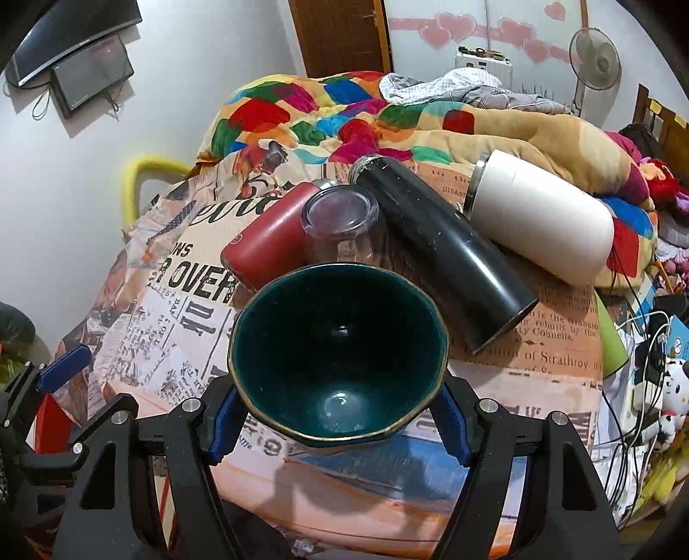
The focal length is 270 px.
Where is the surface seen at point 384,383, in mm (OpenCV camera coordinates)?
(22, 45, 115)

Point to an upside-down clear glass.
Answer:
[340,224]

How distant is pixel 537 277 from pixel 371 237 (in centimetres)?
17.0

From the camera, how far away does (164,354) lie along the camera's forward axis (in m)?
0.238

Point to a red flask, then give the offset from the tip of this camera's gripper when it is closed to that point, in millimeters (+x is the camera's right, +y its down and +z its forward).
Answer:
(267,246), offset (-56, -68, 80)

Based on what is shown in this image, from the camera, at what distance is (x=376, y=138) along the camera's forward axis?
53.7 cm

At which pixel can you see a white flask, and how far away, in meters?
(543, 216), 0.156 meters

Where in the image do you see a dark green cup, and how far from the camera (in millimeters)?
[338, 353], 122 millimeters

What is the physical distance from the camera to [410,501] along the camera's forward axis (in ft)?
0.432

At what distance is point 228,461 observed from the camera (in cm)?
16.8

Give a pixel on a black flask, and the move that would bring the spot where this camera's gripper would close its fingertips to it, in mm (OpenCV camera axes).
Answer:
[448, 254], offset (74, -57, 37)

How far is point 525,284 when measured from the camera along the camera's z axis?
0.458 ft

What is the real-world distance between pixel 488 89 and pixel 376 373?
78.8 cm

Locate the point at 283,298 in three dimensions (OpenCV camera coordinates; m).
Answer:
(-0.020, 0.005, 0.104)

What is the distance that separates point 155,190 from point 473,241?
4.946 feet

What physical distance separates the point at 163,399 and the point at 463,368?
0.275m

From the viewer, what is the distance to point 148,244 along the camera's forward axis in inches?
18.19

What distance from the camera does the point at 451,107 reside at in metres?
0.525

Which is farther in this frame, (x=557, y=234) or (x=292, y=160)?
(x=292, y=160)

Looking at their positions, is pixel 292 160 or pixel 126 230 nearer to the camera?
pixel 292 160

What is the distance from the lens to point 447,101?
0.541 meters

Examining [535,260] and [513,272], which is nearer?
[513,272]
